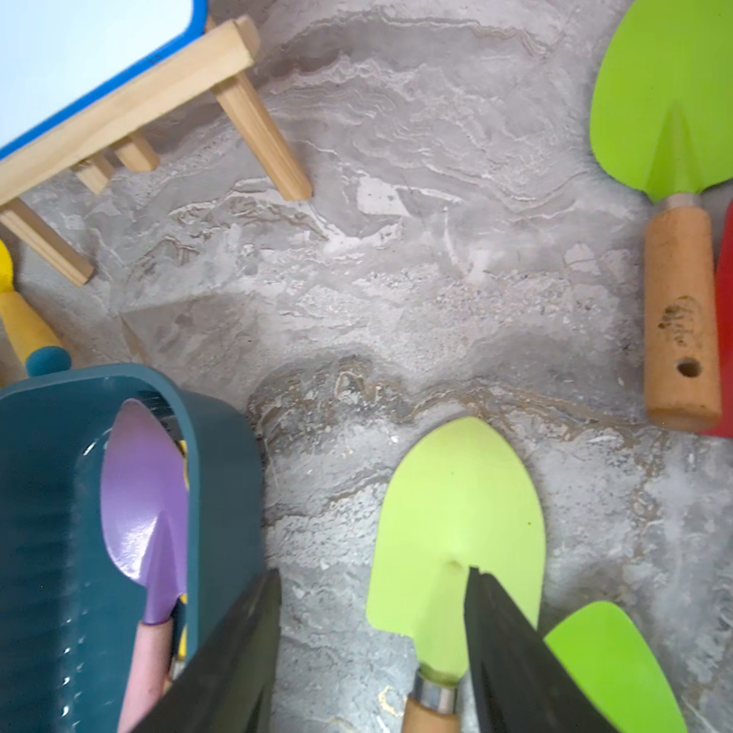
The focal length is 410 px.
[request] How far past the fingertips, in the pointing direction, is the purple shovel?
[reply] 107 mm
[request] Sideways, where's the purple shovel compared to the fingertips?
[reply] Left 128 mm
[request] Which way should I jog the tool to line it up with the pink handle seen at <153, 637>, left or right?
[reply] Left
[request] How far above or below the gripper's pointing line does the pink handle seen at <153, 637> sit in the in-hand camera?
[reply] Down 129 mm
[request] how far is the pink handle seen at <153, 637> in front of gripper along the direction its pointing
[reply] 68 mm
